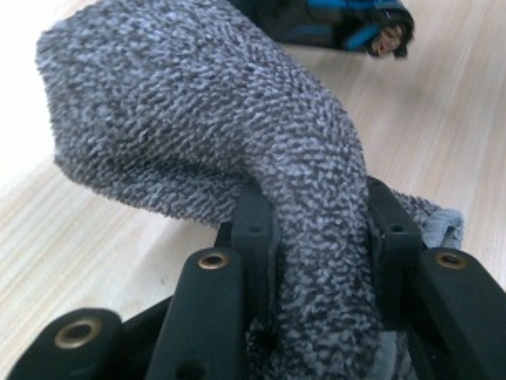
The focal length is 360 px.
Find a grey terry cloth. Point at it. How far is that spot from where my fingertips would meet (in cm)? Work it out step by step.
Where the fingertips would meet: at (308, 205), depth ≈ 11.4 cm
Grey terry cloth: at (189, 112), depth ≈ 8.1 cm
Ahead = object depth − fingertip depth = 8.1 − 11.4 = -3.3 cm
Right of the fingertips ≈ -2.9 cm
Down from the fingertips ≈ -2.3 cm
Total distance = √(ahead² + right² + down²) = √((-3.3)² + (-2.9)² + (-2.3)²) = 5.0 cm
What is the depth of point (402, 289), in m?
0.074
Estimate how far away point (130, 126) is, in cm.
8.0
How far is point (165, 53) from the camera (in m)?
0.080
